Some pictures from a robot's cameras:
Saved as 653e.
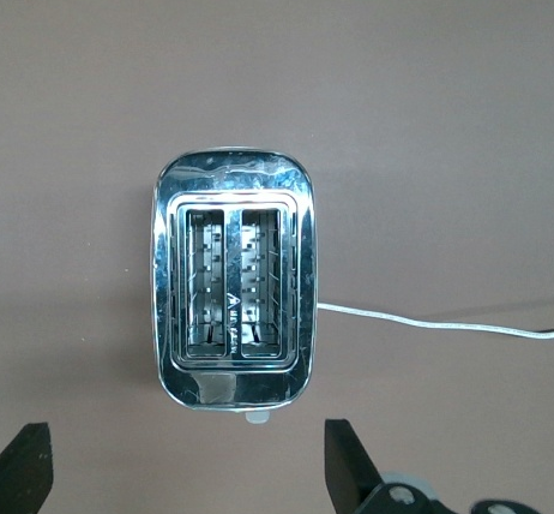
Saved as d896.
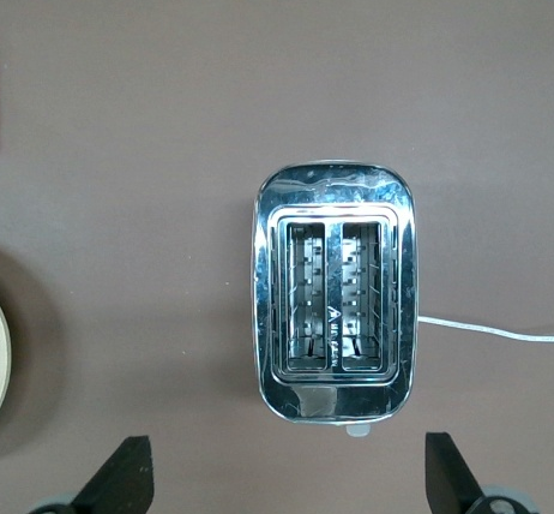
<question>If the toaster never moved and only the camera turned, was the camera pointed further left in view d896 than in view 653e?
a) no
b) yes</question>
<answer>b) yes</answer>
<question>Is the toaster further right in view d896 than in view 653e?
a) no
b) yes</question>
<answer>b) yes</answer>
